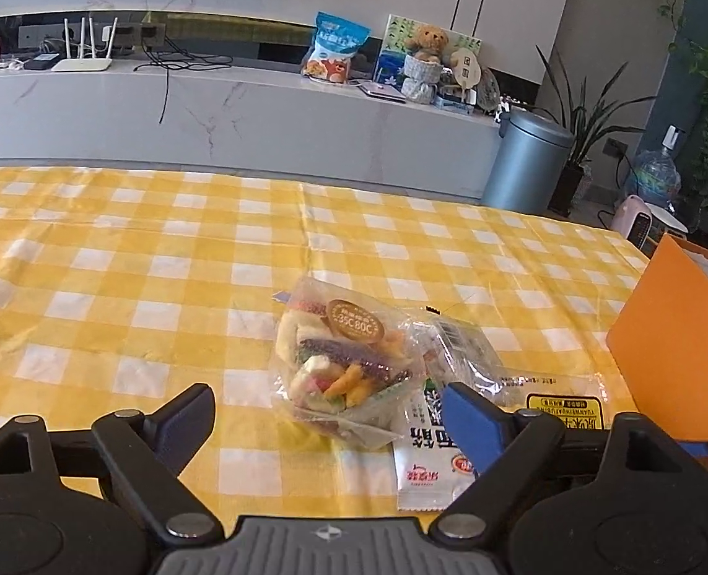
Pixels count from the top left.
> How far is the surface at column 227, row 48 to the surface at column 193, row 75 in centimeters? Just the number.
27
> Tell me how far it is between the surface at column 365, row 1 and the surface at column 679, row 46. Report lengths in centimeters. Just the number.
162
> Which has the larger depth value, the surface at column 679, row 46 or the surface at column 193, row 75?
surface at column 679, row 46
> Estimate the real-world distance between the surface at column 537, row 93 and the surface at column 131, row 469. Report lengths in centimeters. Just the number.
204
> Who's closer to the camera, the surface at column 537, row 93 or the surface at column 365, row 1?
surface at column 365, row 1
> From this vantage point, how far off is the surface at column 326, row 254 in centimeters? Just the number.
38
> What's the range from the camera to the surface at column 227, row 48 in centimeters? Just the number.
142
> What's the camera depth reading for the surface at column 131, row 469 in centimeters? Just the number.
7
